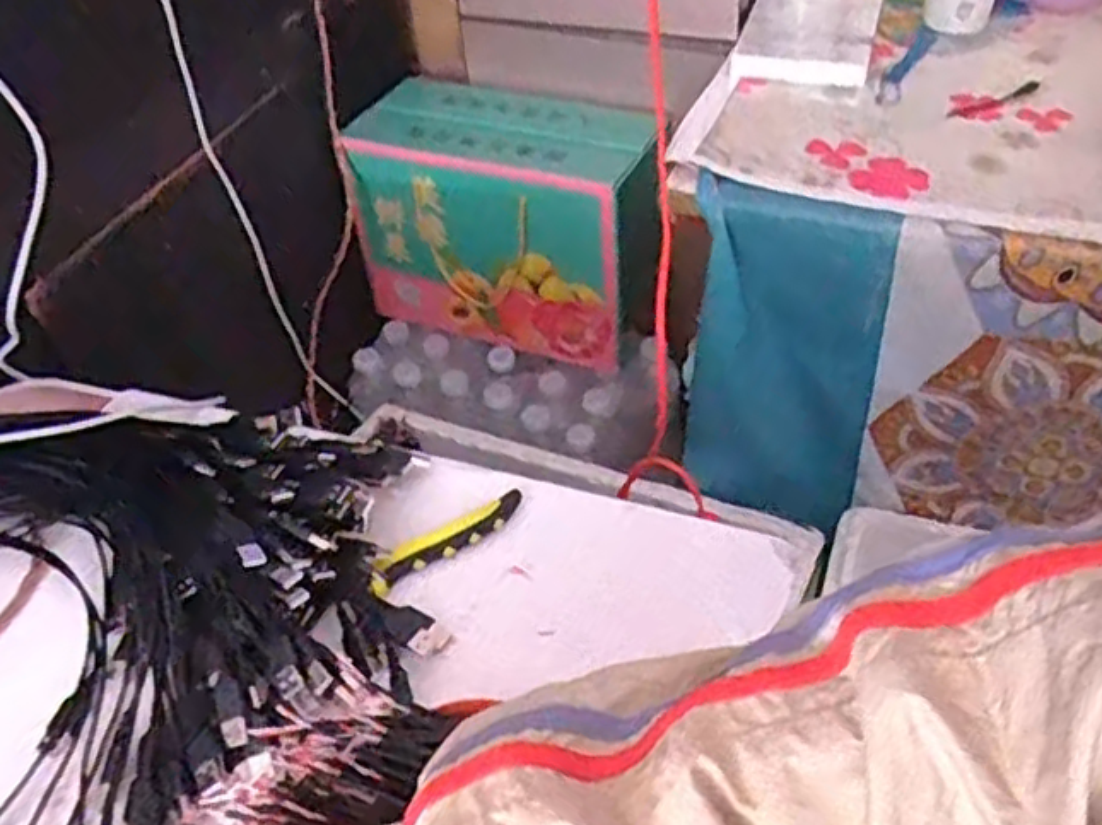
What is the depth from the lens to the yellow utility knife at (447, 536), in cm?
58.1
